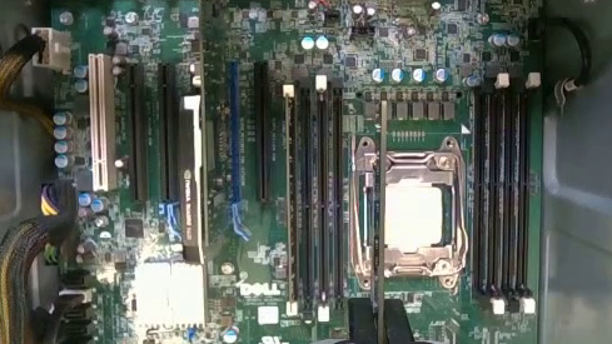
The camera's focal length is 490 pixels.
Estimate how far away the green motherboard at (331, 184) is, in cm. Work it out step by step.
True size: about 30.5 cm
Edge pixels: (79, 209), (541, 164)
Size in the image = sqrt((541 - 79)^2 + (209 - 164)^2) = 464 px
Depth = focal length * true size / size in the image = 490 * 30.5 / 464 = 32.2 cm
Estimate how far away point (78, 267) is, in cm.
32.7
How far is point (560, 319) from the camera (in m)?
0.310
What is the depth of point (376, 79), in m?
0.317
